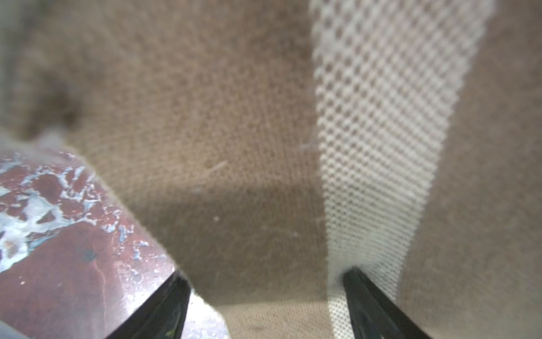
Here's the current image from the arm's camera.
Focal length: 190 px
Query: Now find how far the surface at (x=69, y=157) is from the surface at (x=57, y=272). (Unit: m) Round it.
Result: 0.07 m
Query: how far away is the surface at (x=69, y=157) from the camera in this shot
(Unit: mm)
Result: 112 mm
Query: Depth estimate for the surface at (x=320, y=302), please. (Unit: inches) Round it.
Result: 4 in
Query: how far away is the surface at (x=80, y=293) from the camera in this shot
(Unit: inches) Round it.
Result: 5 in
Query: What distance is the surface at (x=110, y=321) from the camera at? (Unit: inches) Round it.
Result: 5 in
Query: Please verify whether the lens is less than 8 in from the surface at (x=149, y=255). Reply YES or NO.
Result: YES
